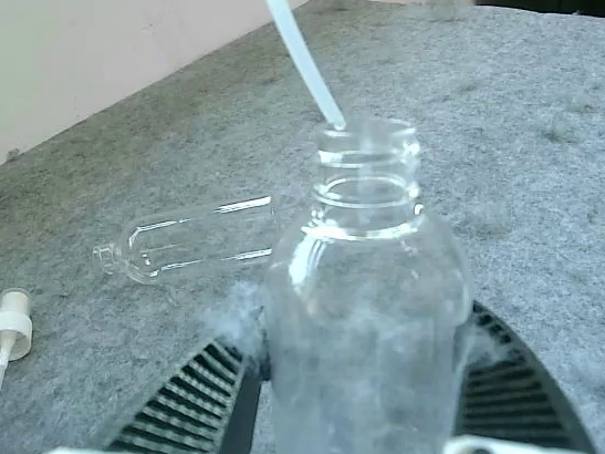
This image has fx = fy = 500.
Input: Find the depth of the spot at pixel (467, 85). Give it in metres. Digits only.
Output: 0.444
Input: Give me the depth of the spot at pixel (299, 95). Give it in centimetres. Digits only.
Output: 47.6
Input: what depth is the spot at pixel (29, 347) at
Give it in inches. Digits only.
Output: 10.6
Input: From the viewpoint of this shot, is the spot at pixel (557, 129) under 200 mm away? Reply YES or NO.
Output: NO.
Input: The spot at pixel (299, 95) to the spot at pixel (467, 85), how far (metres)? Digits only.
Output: 0.151
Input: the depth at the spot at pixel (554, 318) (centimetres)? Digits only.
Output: 24.5
